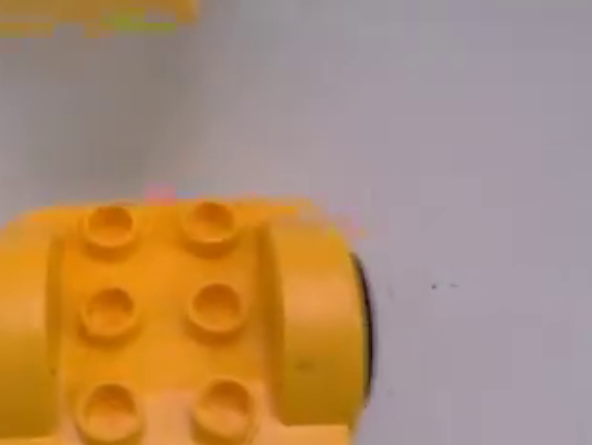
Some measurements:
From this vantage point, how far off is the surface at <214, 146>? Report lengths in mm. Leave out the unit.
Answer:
164
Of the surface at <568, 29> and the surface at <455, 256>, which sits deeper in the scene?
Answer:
surface at <568, 29>
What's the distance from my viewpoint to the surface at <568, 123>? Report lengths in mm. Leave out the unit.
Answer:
182
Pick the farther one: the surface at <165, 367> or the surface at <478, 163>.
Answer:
surface at <478, 163>
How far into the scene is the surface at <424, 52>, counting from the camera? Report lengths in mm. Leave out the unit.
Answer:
191
